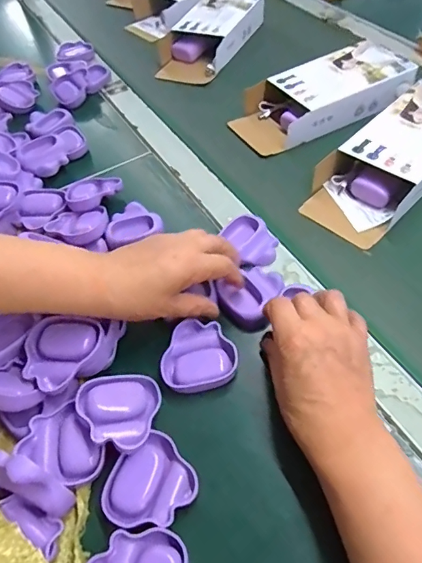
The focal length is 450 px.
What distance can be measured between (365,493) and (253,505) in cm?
10.2

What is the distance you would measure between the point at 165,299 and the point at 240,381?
9.5 centimetres

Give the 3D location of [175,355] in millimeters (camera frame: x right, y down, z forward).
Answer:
(-30, 63, 395)

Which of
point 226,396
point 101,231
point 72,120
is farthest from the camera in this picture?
point 72,120

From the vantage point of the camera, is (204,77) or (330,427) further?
(204,77)

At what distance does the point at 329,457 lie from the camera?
0.971 feet

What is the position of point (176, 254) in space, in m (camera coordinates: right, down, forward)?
(-0.028, -0.022, 0.366)

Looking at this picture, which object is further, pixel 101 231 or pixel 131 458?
pixel 101 231

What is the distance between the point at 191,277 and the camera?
37.0 cm

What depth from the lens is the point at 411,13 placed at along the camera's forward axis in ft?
2.888

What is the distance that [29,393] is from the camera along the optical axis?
0.359m

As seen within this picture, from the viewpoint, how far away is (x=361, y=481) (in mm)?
278

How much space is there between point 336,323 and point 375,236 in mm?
168

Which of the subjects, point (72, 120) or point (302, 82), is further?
point (72, 120)

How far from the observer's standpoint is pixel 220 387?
0.385 meters

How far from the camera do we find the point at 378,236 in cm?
46.4

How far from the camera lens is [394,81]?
55.8 centimetres

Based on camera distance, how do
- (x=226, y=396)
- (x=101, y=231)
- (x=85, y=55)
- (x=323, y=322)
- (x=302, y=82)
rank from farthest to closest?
(x=85, y=55) → (x=302, y=82) → (x=101, y=231) → (x=226, y=396) → (x=323, y=322)

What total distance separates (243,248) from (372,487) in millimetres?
247

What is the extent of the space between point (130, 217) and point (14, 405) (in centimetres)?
22.6

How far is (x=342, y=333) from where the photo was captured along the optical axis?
1.093 feet

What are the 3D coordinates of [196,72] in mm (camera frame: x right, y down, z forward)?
(-23, -330, 687)

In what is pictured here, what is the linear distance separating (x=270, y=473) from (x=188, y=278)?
0.164 metres
